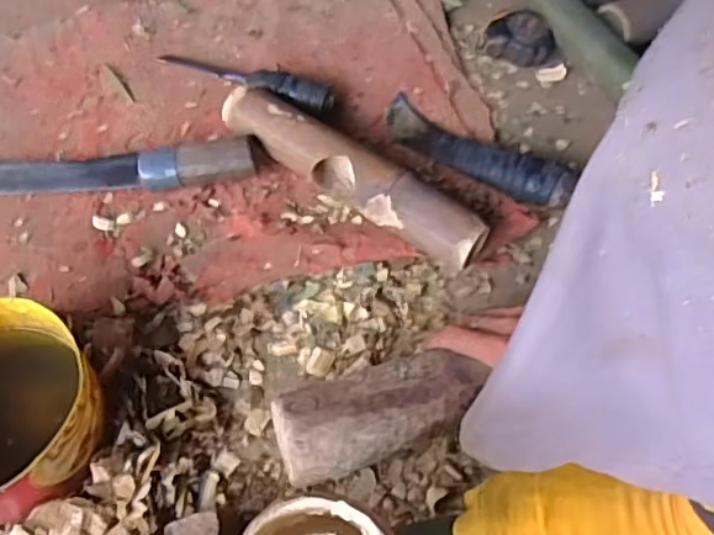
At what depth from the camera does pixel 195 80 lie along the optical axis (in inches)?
28.55

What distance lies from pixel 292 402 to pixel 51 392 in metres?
0.199

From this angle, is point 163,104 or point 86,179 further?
point 163,104

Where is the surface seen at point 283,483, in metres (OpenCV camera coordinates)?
(-0.059, 0.173, 0.559)

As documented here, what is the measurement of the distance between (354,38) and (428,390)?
40.9 cm

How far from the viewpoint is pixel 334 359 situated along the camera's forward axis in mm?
605

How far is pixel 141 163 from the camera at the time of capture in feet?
2.115

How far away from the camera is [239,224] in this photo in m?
0.650

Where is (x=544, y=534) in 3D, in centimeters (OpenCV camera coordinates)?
(11.7, 16.8, 44.8)

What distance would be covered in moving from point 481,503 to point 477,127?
389 mm

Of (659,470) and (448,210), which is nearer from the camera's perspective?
(659,470)

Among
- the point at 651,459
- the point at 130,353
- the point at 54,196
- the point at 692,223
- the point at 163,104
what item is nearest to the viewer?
the point at 692,223

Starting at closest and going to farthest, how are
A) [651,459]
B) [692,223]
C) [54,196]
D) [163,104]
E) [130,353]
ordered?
[692,223] → [651,459] → [130,353] → [54,196] → [163,104]

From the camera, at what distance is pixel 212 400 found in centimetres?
57.8

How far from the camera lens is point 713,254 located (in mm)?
170

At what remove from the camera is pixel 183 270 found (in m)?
0.631

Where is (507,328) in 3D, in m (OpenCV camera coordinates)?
(0.114, 0.046, 0.539)

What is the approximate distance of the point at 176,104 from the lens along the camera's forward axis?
0.720m

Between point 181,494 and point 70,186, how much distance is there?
31.3 cm

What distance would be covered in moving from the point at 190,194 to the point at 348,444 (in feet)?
0.956

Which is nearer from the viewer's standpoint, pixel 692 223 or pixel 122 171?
pixel 692 223

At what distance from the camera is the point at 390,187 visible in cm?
62.0

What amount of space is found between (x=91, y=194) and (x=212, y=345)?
197mm
